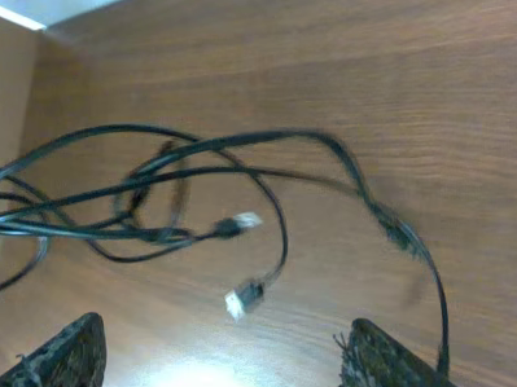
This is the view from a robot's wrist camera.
<question>Estimate the distance between the fingertips and the small plug located at <246, 295>.</question>
<answer>33.4 cm</answer>
